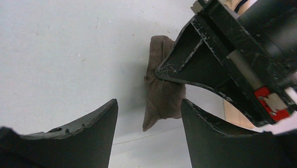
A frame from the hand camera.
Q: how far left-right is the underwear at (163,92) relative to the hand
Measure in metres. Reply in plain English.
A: 0.016 meters to the right or so.
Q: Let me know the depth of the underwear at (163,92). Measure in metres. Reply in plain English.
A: It's roughly 0.172 meters from the lens.
